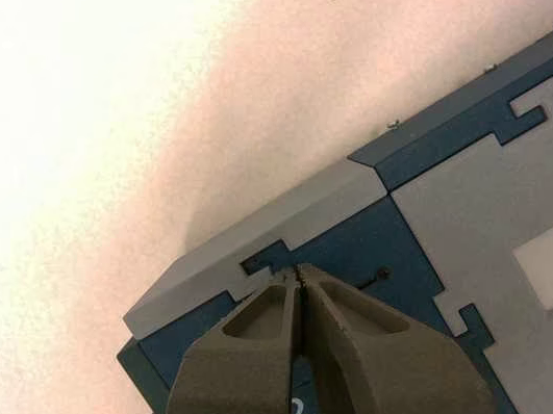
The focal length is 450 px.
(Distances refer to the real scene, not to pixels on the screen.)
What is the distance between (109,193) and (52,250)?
4.6cm

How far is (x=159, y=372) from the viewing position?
0.156 meters

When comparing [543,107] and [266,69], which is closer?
[543,107]

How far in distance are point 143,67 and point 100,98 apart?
0.090 ft

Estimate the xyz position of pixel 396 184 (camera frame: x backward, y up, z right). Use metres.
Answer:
(-0.145, 0.007, 0.038)

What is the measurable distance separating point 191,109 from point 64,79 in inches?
2.64

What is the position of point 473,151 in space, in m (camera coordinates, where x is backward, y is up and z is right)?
(-0.142, 0.017, 0.062)

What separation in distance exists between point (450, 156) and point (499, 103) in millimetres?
22

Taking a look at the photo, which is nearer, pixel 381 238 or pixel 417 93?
pixel 381 238

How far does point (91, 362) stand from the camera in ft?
0.823

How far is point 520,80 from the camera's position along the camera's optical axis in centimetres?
13.9

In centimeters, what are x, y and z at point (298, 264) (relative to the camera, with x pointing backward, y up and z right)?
(-14.0, -1.8, 0.7)

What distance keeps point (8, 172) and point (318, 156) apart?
0.536 feet

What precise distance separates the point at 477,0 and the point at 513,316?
152mm

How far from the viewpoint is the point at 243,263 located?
15.0 cm

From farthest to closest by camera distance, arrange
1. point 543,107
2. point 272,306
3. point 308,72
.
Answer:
point 308,72 → point 543,107 → point 272,306

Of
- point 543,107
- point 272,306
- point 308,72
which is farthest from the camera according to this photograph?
point 308,72

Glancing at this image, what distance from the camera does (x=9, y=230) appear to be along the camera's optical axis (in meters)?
0.240

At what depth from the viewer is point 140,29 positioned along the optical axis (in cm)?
22.3

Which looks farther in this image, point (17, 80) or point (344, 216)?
point (17, 80)

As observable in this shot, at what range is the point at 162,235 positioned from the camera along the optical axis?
23.8 centimetres

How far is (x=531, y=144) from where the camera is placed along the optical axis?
142 mm

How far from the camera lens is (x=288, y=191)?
0.216m
